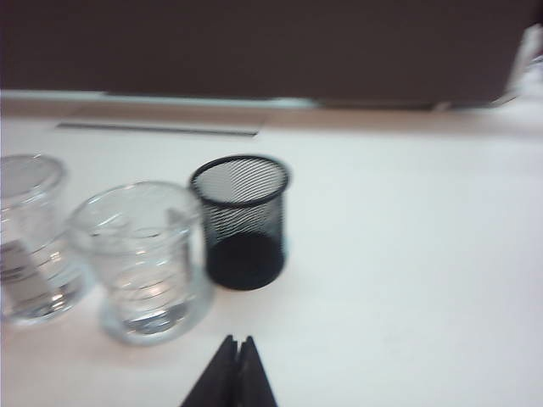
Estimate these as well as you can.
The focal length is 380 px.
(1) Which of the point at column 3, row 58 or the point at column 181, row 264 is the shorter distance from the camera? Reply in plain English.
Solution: The point at column 181, row 264 sits closer.
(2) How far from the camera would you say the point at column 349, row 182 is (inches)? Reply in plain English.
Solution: It's 21.0 inches away.
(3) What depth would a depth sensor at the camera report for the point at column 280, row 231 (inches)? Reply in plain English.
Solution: That's 14.7 inches.
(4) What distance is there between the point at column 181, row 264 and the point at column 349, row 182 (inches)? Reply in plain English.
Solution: Just about 11.9 inches.
